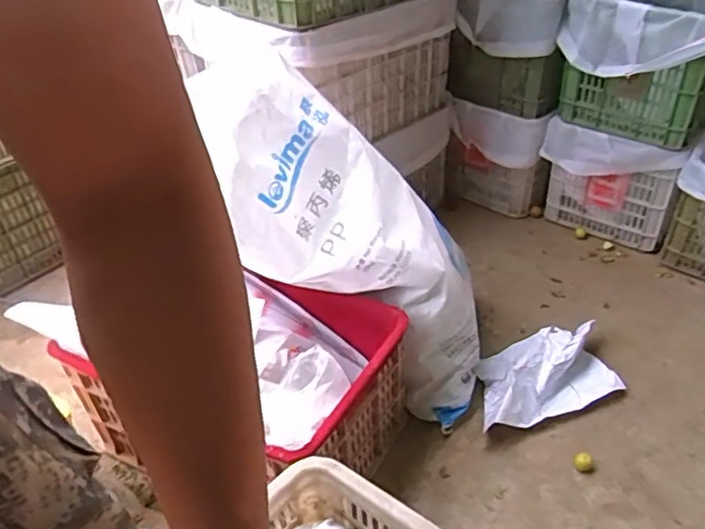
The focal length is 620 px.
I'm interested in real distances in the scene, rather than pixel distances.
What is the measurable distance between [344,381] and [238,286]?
692 mm

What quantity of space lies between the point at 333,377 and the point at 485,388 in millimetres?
454

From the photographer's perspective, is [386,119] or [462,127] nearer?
[386,119]

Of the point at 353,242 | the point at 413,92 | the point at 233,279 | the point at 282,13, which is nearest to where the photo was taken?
the point at 233,279

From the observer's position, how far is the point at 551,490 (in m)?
1.106

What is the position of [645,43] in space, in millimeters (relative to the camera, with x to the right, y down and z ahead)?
(687, -518, 1391)

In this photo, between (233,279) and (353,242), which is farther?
(353,242)

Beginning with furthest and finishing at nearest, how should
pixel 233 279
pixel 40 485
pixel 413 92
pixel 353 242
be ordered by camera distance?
pixel 413 92 → pixel 353 242 → pixel 40 485 → pixel 233 279

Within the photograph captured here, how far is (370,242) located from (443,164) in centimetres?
93.0

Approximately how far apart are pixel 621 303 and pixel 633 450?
0.498 meters

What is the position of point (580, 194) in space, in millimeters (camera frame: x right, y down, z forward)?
(653, -200, 1713)

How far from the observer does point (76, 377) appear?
1148 mm

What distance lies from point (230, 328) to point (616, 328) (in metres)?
1.327

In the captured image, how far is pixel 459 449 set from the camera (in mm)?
1203

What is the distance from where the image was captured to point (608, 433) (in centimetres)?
121.3

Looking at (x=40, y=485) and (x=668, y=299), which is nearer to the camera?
(x=40, y=485)

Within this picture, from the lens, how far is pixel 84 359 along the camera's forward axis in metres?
1.121

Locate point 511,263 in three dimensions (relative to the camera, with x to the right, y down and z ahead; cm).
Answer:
(46.0, -0.2, 174.3)

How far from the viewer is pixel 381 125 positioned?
1.566 m

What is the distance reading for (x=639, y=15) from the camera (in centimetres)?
140.2

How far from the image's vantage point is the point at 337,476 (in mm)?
676

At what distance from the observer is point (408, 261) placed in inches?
44.06

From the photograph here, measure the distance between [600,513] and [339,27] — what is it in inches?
43.06
